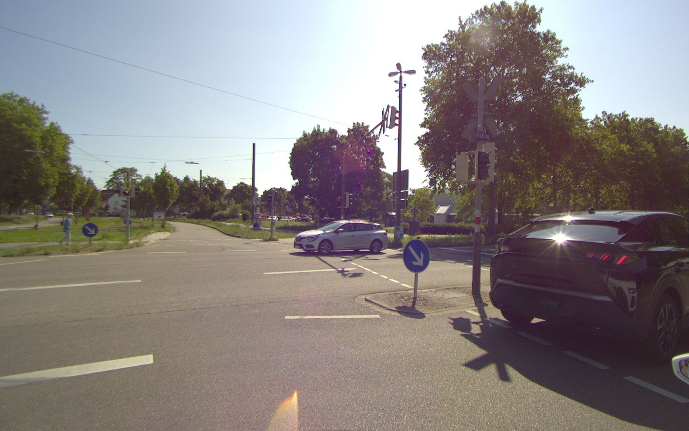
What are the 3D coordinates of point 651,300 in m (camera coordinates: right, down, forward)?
(3.21, 0.84, 3.73)

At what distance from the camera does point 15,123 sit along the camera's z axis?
42.3 metres

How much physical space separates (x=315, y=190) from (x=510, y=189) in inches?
801

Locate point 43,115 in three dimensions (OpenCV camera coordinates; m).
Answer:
(-40.65, -13.21, 47.39)

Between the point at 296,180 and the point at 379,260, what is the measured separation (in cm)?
3216

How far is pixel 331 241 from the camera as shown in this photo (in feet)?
50.2

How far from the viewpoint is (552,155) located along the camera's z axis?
86.2ft

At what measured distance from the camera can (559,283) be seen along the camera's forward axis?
11.5 ft

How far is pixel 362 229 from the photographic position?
1611 cm

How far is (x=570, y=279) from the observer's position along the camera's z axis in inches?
134

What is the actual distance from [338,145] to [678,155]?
48752 millimetres

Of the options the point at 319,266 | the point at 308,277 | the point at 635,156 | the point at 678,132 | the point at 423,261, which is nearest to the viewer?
the point at 423,261

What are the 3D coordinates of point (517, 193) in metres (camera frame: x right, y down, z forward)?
(18.12, -2.54, 37.53)

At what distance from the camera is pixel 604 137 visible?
34753mm

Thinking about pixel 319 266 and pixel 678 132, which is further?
pixel 678 132

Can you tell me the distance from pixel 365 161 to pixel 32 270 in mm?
34178

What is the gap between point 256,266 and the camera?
9994mm

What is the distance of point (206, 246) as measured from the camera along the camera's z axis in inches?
613

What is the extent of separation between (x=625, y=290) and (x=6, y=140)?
2415 inches

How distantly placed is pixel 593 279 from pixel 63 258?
13.3 metres

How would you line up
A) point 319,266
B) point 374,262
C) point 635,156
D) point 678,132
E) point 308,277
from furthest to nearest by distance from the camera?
point 678,132
point 635,156
point 374,262
point 319,266
point 308,277

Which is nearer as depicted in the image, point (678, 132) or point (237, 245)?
point (237, 245)

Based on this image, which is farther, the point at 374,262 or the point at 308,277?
the point at 374,262
